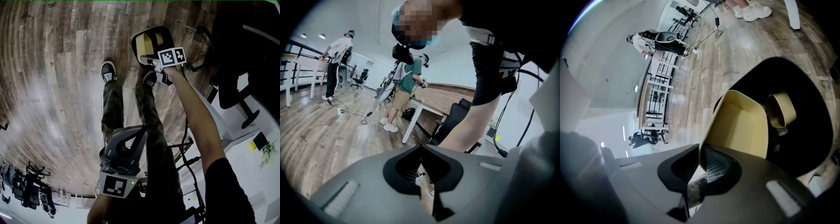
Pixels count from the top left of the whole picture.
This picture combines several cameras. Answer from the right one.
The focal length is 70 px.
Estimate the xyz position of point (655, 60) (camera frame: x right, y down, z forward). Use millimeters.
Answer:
(-1073, -1236, 1203)

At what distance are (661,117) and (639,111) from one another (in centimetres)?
111.8

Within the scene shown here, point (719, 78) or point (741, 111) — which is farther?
point (719, 78)

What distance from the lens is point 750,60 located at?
0.298 meters

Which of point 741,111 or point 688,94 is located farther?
point 688,94

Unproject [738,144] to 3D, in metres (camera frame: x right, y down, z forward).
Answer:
(0.089, 0.077, 0.136)

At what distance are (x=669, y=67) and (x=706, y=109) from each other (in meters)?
2.727

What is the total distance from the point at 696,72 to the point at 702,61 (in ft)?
0.533

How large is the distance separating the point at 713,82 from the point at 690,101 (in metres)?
0.411

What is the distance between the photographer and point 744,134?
142mm

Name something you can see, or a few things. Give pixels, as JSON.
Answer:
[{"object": "bin", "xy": [812, 131]}]

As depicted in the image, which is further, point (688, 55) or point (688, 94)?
point (688, 55)

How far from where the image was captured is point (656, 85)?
83.18 inches

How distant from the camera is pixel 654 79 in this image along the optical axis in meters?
2.049

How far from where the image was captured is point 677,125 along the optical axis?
3.881ft

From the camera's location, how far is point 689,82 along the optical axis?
95.6 centimetres

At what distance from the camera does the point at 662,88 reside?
89.19 inches

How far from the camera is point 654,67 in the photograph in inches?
58.20
